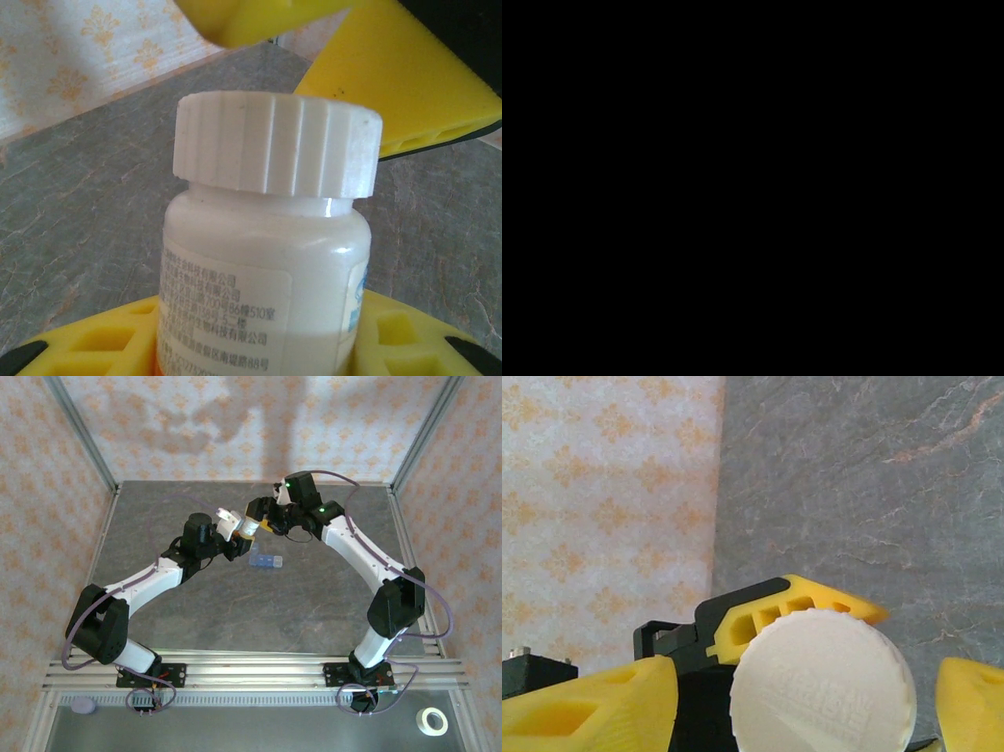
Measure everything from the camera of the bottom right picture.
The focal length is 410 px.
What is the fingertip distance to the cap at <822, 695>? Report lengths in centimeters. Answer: 0.6 cm
